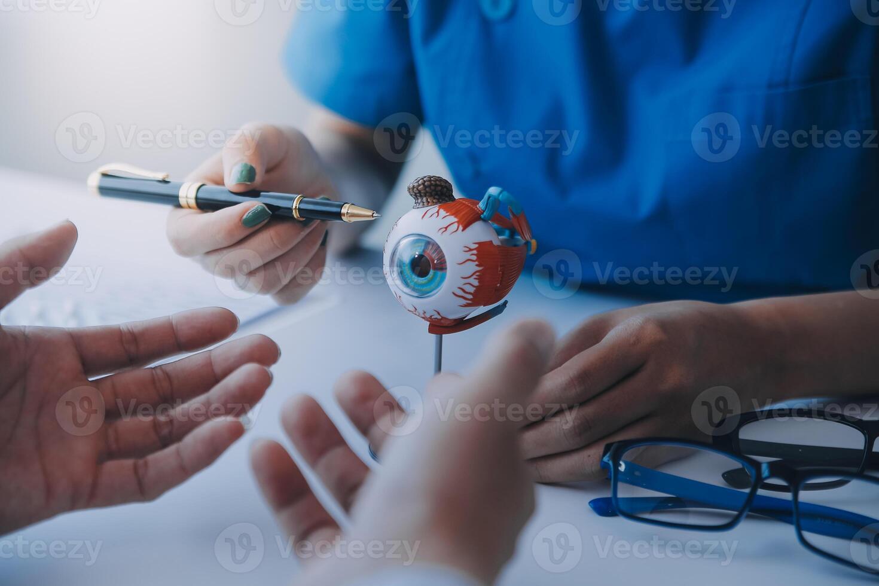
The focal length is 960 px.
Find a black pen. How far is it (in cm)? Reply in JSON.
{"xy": [214, 195], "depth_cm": 45.2}
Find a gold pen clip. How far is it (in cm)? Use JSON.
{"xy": [123, 173], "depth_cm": 47.6}
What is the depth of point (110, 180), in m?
0.474
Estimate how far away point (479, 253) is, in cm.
34.8
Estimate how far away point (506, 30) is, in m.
0.494
